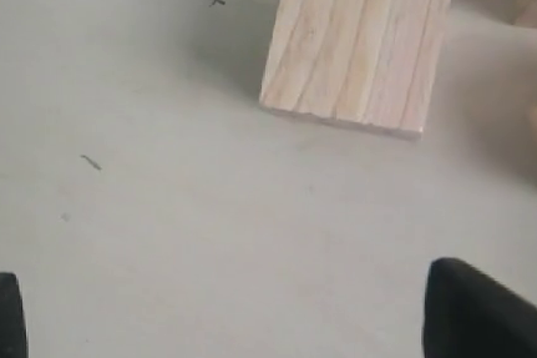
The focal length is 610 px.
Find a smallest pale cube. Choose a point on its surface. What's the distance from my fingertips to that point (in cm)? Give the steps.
Where the fingertips would meet: at (221, 312), depth ≈ 12.0 cm
Smallest pale cube: at (360, 20), depth ≈ 22.4 cm
Forward = object depth - fingertip depth = 22.4 - 12.0 = 10.4 cm
Right of the fingertips ≈ 5.2 cm
Down from the fingertips ≈ -7.7 cm
Straight-line distance = sqrt(forward^2 + right^2 + down^2) = sqrt(10.4^2 + 5.2^2 + (-7.7)^2) = 13.9 cm
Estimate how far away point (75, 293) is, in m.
0.32
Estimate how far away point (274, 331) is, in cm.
28.7
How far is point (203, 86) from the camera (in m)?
0.31
